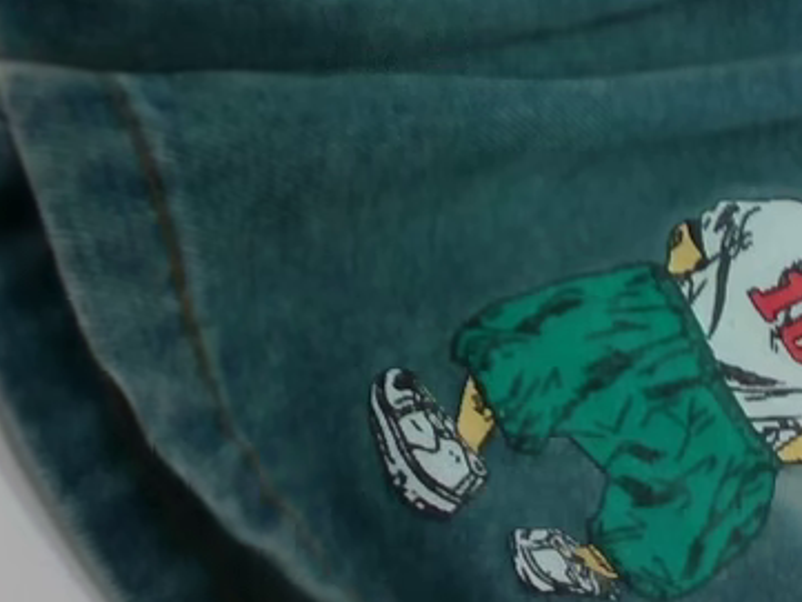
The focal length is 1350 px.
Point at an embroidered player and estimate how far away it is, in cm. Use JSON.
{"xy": [703, 374], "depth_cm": 25.6}
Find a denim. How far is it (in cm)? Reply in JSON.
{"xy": [387, 25], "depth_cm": 23.4}
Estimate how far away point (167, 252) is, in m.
0.191
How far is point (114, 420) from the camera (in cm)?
18.4
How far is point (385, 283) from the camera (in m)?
0.222
